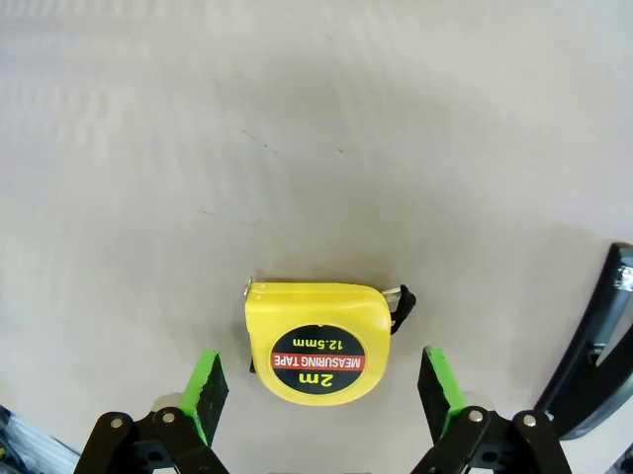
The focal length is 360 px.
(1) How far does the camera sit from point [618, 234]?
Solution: The z-distance from the camera to point [618, 234] is 5.9 in.
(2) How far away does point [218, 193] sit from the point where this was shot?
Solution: Seen from the camera, point [218, 193] lies at a depth of 5.7 in.
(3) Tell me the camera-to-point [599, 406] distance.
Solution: Seen from the camera, point [599, 406] lies at a depth of 5.4 in.
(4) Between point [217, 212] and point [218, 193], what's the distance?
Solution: The 3D distance between point [217, 212] and point [218, 193] comes to 0.3 in.
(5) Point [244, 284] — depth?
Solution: Point [244, 284] is at a depth of 6.2 in.
